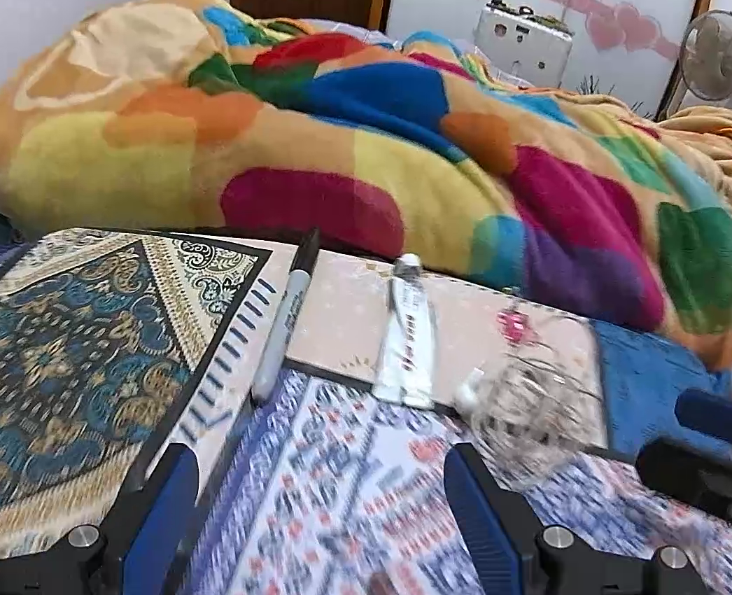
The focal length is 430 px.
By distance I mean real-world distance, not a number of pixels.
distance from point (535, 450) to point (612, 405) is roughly 0.074 metres
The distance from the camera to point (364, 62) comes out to 0.402 metres.
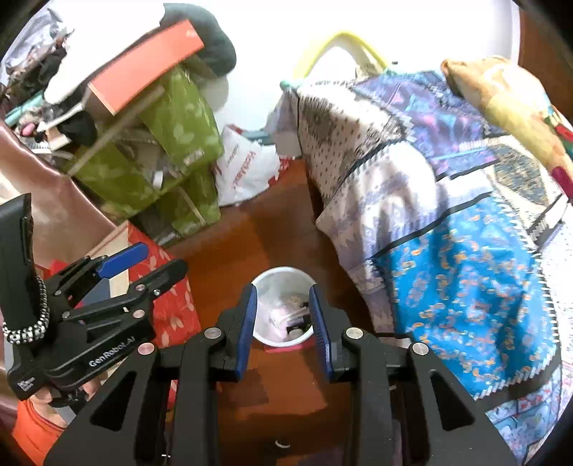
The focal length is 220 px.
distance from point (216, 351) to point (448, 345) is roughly 0.270 metres
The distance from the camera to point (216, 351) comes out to 0.071 metres.
